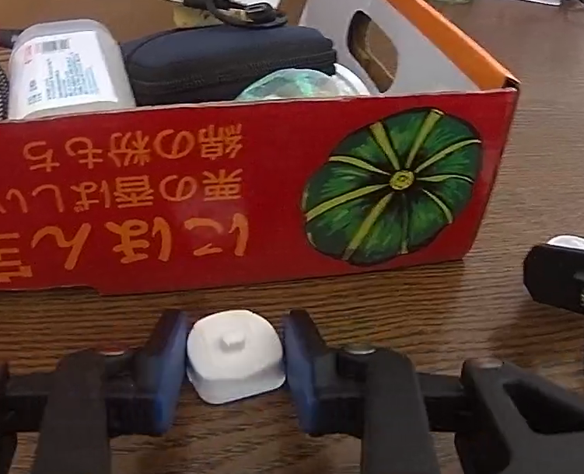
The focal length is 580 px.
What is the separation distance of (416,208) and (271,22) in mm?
87

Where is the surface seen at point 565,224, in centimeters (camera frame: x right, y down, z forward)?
(12.1, -0.3, 23.8)

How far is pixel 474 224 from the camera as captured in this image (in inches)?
7.96

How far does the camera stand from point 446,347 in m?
0.183

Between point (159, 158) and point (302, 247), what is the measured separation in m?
0.059

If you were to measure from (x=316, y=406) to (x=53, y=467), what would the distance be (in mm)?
48

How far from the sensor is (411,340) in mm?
185

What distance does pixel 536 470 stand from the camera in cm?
6.4

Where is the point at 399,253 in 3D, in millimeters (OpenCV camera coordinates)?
(38, 6, 203)

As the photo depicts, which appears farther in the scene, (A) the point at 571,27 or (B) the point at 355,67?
(A) the point at 571,27

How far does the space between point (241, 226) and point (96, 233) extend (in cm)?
4.4

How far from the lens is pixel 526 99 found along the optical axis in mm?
334

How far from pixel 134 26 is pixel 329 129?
242 mm

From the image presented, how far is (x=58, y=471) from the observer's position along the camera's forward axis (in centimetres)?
6.3

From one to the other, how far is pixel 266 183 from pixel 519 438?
11.2cm

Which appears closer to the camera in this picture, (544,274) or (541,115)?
(544,274)

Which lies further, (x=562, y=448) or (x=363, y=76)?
(x=363, y=76)

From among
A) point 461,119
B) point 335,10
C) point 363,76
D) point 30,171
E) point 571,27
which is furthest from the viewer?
point 571,27

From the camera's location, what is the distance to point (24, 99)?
157 mm

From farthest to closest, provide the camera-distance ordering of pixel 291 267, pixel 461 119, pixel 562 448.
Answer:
pixel 291 267
pixel 461 119
pixel 562 448

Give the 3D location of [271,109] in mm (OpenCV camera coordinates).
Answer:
(-5, -34, 151)

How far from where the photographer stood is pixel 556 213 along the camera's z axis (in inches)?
9.59

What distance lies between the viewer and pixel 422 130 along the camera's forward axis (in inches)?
6.61
